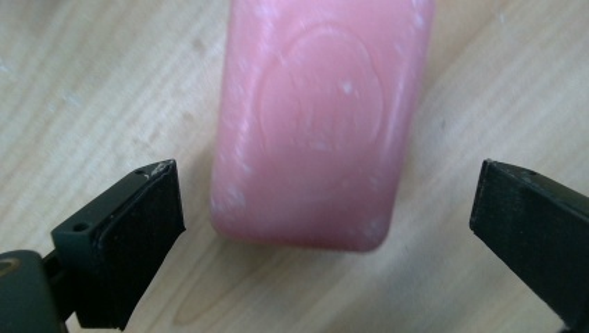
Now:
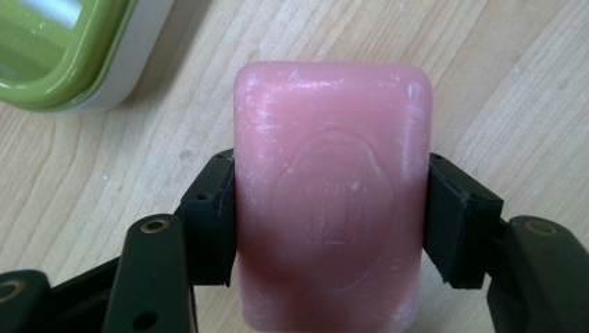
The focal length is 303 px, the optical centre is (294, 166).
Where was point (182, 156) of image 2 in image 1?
[106, 48]
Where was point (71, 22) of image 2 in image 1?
out of view
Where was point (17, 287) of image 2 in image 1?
on the gripper
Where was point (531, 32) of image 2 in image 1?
out of view
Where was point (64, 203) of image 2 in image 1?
out of view
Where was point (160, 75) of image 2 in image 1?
out of view
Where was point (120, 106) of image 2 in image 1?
out of view
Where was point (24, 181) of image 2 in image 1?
out of view
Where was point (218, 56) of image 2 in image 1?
out of view
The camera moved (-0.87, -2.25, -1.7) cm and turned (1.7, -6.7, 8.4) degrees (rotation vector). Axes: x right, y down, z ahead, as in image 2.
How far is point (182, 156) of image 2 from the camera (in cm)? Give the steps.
Same point in image 1: (106, 48)
Lens distortion: small
Without the rotation = (106, 48) rotated by (-1.7, 6.7, -8.4) degrees = (140, 89)
Shift in y = 89 − 156 = -67 px
Pixels from centre = 89 − 166 = -77 px
Depth = (focal length × move down − pixels from centre × move ahead) ÷ shift = (303 × (-2.25) − (-77) × (-1.7)) ÷ (-67) = (-681.75 − 130.9) ÷ (-67) = -812.65 ÷ (-67) = 12.1 cm
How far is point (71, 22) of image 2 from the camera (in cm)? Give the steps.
Same point in image 1: out of view, so can't triangulate
Depth ≈ 10.4 cm
